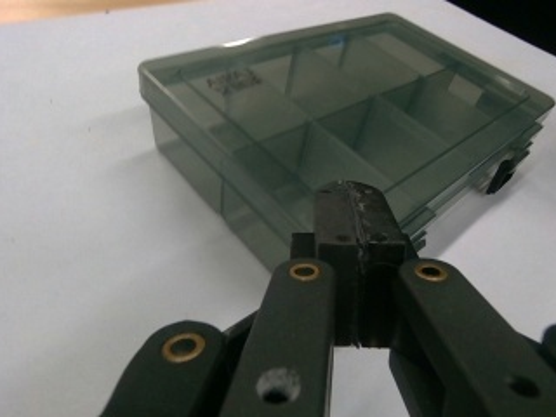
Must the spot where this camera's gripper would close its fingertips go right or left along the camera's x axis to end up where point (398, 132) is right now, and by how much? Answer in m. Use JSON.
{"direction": "right", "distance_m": 0.046}

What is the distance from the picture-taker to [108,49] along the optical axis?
0.882ft

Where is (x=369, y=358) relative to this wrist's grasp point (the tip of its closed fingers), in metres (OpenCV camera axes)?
(0.018, 0.057, 0.035)

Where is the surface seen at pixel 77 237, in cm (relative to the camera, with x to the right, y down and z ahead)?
(-8.4, 1.2, 16.6)

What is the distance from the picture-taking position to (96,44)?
0.889 ft

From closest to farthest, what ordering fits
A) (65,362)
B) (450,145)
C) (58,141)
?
(65,362)
(450,145)
(58,141)

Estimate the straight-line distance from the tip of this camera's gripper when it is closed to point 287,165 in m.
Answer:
0.072

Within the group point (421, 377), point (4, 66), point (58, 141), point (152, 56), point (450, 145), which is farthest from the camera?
point (152, 56)

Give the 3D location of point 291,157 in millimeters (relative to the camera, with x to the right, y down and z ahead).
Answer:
(6, -24, 177)

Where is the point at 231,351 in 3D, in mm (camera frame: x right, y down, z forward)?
(-7, 23, 61)

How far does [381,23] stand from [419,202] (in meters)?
0.184

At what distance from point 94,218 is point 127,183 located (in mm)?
25

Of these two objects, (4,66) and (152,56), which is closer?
(4,66)

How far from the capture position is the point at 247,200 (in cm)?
14.4

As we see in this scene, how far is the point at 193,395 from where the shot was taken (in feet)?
0.163

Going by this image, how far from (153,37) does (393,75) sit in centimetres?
18.4

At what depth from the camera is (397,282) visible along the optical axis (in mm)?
72

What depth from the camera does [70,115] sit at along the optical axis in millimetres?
216

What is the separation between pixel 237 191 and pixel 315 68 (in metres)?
0.110

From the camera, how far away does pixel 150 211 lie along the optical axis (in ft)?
0.590

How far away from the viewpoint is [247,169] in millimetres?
146

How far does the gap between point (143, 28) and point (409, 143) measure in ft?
0.744

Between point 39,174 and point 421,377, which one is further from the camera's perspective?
point 39,174

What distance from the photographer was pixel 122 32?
0.288m

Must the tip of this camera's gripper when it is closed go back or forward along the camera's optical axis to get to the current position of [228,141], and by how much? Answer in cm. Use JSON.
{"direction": "forward", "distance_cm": 4.3}

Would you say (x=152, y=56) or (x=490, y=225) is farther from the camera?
(x=152, y=56)

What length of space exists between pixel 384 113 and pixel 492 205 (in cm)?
8.9
